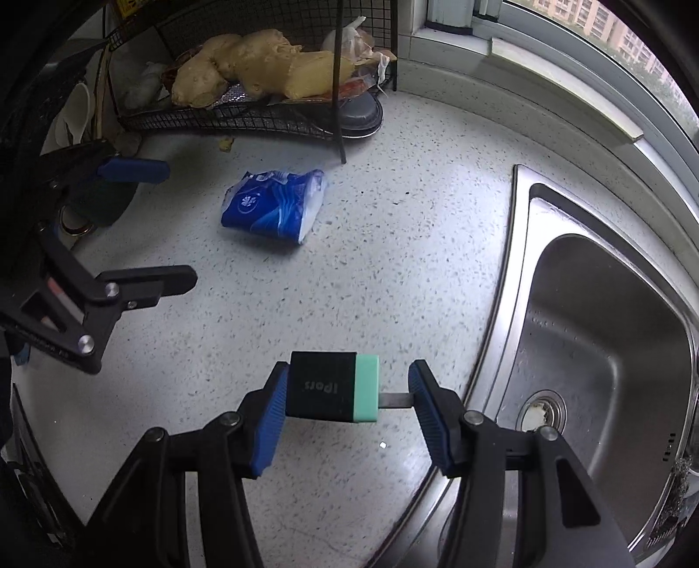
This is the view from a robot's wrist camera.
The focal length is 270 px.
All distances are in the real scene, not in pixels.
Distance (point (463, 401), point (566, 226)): 0.198 m
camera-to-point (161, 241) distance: 0.190 m
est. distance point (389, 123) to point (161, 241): 0.249 m
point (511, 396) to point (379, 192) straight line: 0.343 m
